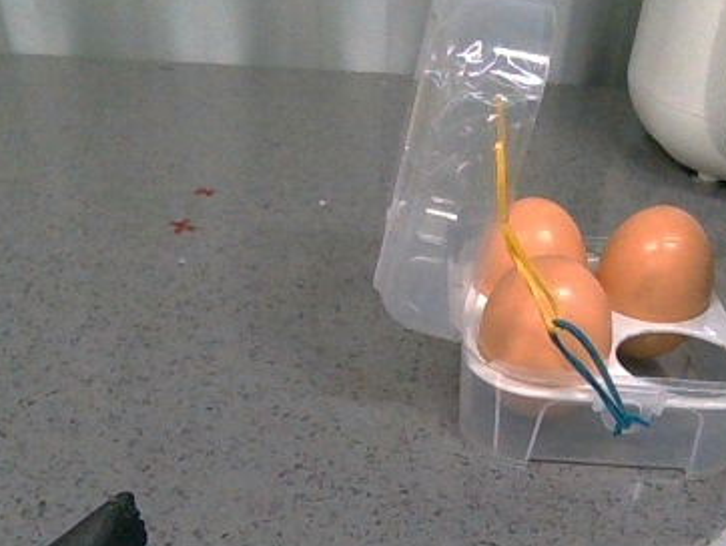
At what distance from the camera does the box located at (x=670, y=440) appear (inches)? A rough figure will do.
Around 10 in.
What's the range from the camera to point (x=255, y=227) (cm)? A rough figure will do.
Around 42 cm.
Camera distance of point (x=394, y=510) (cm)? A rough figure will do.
Around 24 cm.
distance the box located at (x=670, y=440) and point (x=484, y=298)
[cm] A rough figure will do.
Around 7 cm.
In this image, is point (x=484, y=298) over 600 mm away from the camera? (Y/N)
N.
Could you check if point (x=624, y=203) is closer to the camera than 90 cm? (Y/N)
Y.
